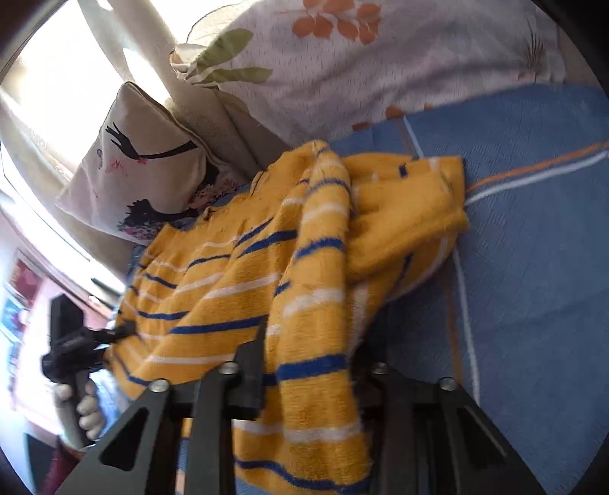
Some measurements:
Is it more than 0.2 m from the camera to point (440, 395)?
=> No.
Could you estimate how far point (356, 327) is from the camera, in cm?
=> 8.6 cm.
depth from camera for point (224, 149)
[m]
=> 0.338 m.
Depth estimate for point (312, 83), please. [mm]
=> 192 mm.
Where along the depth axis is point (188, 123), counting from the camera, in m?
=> 0.283 m.
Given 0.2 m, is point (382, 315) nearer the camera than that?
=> Yes.
